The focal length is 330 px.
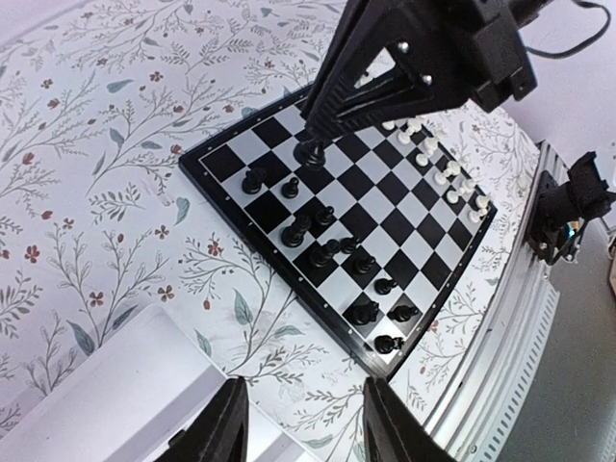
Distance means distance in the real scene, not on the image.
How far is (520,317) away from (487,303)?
6.8cm

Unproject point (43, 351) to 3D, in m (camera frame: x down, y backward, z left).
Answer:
(0.105, -0.199, 0.218)

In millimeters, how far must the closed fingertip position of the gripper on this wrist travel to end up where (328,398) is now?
195

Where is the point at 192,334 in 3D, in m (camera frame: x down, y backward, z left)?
(0.089, -0.248, 0.093)

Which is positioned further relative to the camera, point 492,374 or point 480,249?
point 480,249

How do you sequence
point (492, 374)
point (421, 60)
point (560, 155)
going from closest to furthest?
point (421, 60) → point (492, 374) → point (560, 155)

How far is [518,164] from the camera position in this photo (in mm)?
484

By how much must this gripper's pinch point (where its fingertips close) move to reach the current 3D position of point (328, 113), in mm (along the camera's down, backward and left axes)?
(-107, -61, -11)

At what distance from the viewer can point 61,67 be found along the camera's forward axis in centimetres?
29.4

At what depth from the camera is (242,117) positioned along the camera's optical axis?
1.116 ft

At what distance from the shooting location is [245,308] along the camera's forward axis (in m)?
0.270

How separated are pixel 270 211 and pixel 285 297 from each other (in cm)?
7.8

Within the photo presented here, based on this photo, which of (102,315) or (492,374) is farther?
(492,374)

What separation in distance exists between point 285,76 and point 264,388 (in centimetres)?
35.0

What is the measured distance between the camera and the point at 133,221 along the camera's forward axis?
0.871 ft

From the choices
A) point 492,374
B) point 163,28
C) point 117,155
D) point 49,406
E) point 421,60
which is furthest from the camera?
point 163,28

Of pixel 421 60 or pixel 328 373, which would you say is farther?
pixel 328 373

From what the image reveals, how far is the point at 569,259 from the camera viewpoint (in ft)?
1.449

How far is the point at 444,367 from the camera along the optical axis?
30.3cm

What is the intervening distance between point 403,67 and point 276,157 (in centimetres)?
18.5

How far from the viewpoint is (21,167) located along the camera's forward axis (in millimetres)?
243

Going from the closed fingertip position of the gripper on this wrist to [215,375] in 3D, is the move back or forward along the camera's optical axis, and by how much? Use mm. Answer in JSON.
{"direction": "forward", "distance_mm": 146}

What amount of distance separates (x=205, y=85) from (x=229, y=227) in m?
0.178

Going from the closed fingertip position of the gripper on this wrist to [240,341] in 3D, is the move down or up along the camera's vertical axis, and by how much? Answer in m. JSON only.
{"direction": "down", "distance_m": 0.044}

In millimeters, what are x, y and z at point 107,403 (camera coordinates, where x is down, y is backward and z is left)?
(141, -202, 158)

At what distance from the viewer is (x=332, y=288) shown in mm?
282

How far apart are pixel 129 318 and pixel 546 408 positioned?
515 millimetres
